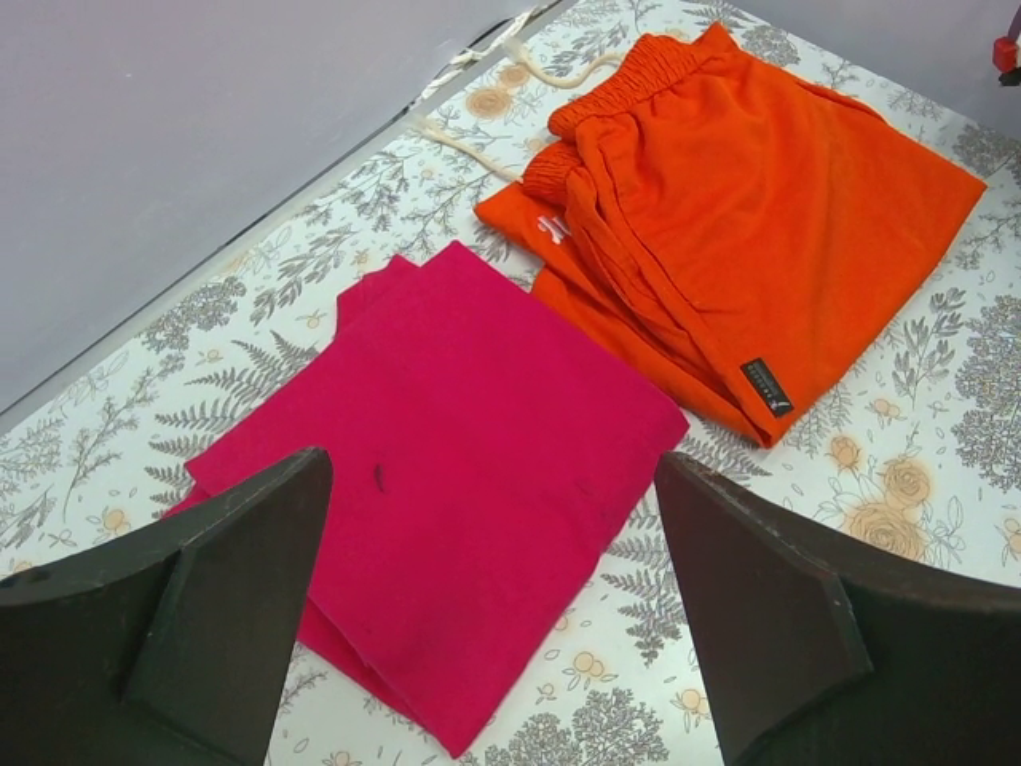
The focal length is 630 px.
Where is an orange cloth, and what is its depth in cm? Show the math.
Position in the image: (750, 208)
Edge pixels: (575, 100), (881, 331)
Apparent span = √((881 − 575)² + (331 − 100)²) = 383 px
Actual span ≈ 28.2 cm
Depth = focal length × actual span / apparent span = 630 × 28.2 / 383 = 46.4 cm
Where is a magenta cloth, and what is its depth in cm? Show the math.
Position in the image: (479, 383)
Edge pixels: (293, 377), (580, 590)
Apparent span = √((580 − 293)² + (590 − 377)²) = 357 px
Actual span ≈ 22.2 cm
Depth = focal length × actual span / apparent span = 630 × 22.2 / 357 = 39.2 cm
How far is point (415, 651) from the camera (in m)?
0.33
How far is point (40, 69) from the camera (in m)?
0.34
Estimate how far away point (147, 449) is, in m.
0.41
